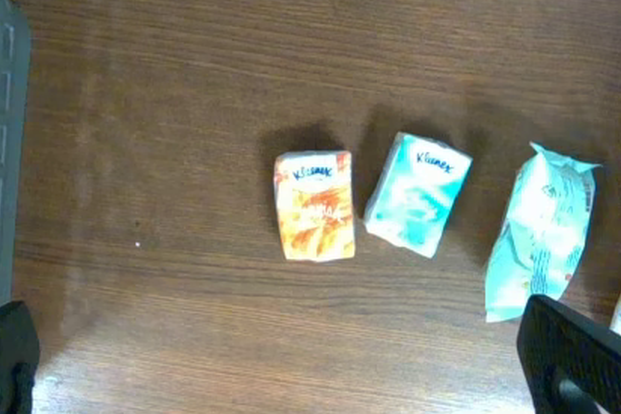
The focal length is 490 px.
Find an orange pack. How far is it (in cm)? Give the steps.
Pixel: (312, 173)
Opposite edges: (311, 153), (317, 261)
Size in the image = sqrt((317 - 311)^2 + (261 - 153)^2) = 108 px
Actual size ≈ 7.8 cm
Depth = focal length * actual size / size in the image = 490 * 7.8 / 108 = 35.4 cm
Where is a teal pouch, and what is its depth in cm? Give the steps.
Pixel: (540, 244)
Opposite edges: (516, 316), (568, 157)
Size in the image = sqrt((568 - 516)^2 + (316 - 157)^2) = 167 px
Actual size ≈ 11.3 cm
Depth = focal length * actual size / size in the image = 490 * 11.3 / 167 = 33.2 cm
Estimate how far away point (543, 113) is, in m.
0.36
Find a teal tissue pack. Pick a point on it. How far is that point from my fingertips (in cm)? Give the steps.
Where the fingertips would meet: pixel (277, 326), depth ≈ 9.5 cm
Teal tissue pack: pixel (425, 167), depth ≈ 33.8 cm
Forward = object depth - fingertip depth = 33.8 - 9.5 = 24.3 cm
Right of the fingertips ≈ 10.0 cm
Down from the fingertips ≈ -2.4 cm
Distance = sqrt(forward^2 + right^2 + down^2) = sqrt(24.3^2 + 10.0^2 + (-2.4)^2) = 26.4 cm
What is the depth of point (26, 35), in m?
0.37
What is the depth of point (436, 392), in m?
0.38
